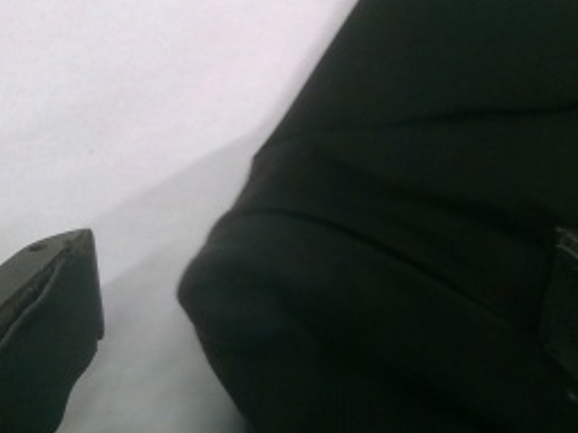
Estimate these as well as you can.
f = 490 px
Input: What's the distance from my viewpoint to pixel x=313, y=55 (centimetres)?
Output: It's about 14.6 centimetres away.
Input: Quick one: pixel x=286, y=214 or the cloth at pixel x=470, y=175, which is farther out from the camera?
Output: The cloth at pixel x=470, y=175 is farther.
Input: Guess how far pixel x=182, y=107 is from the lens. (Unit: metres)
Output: Roughly 0.132 metres from the viewpoint.
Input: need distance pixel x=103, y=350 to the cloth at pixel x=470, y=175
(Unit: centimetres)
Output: ~10.4 centimetres
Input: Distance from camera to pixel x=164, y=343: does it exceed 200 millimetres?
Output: no
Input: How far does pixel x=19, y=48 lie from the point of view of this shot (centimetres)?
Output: The depth is 12.5 centimetres.
